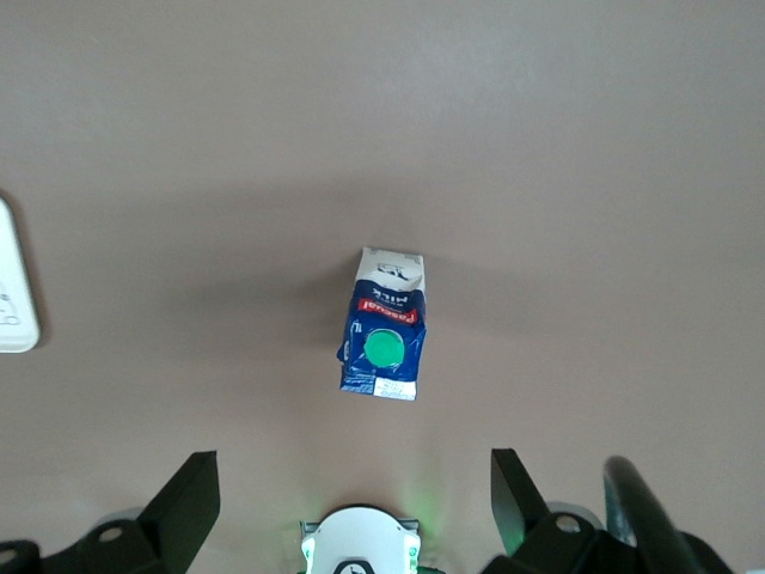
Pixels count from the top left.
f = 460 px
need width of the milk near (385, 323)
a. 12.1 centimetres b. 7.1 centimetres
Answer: b.
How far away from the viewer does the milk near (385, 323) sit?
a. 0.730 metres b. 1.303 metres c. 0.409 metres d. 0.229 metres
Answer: c.
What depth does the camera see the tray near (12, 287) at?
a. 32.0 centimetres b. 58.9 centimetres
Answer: b.
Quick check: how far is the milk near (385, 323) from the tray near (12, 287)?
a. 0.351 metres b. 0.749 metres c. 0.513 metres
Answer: c.
